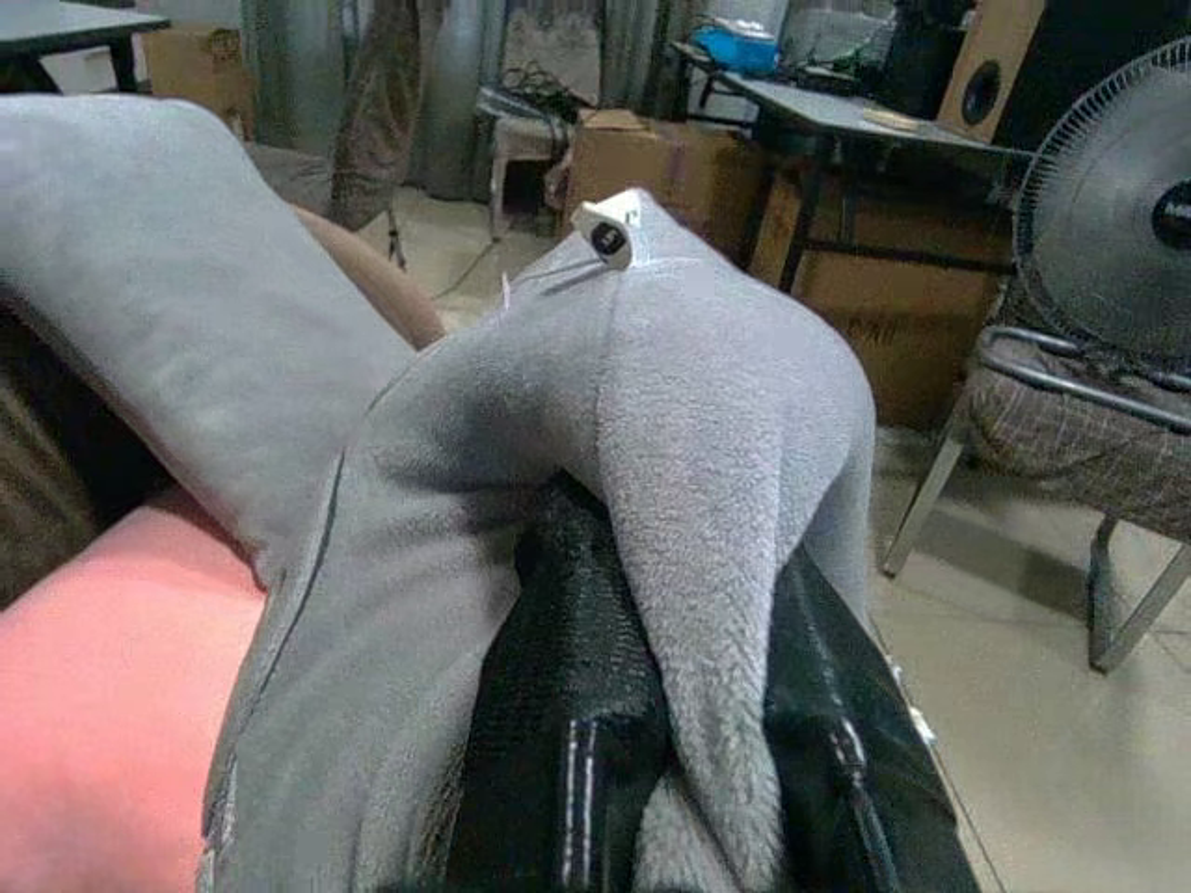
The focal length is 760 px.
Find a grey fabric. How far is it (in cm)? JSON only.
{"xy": [155, 261], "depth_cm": 50.8}
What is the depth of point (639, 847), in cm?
5.8
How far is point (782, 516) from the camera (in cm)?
6.7
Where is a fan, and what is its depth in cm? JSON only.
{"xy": [1102, 233], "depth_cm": 112.3}
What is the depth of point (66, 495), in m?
0.57
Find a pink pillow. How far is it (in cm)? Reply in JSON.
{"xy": [121, 650], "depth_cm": 42.0}
